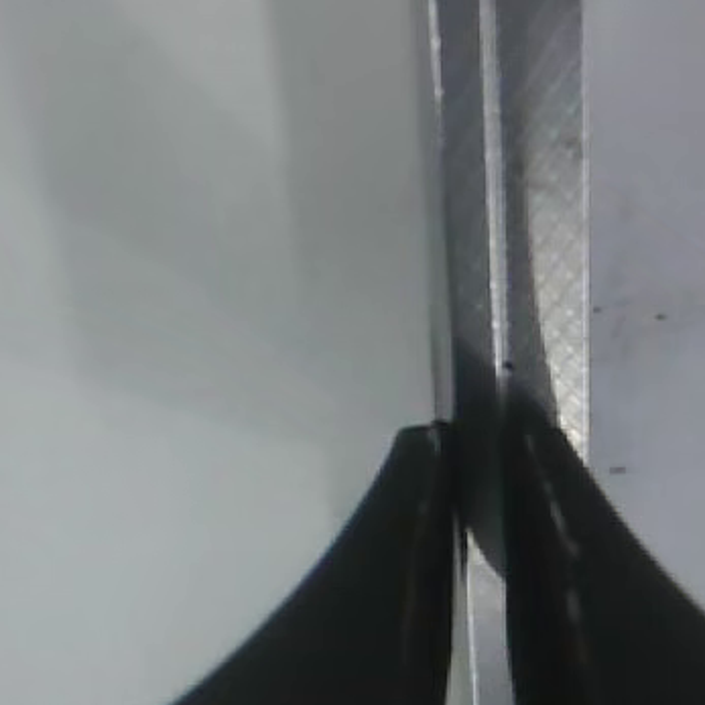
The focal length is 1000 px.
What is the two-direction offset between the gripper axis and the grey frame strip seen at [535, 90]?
right by 0.006 metres / up by 0.049 metres
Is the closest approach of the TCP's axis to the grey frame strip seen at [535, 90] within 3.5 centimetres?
no
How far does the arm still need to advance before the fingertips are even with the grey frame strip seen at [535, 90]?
around 0.008 metres
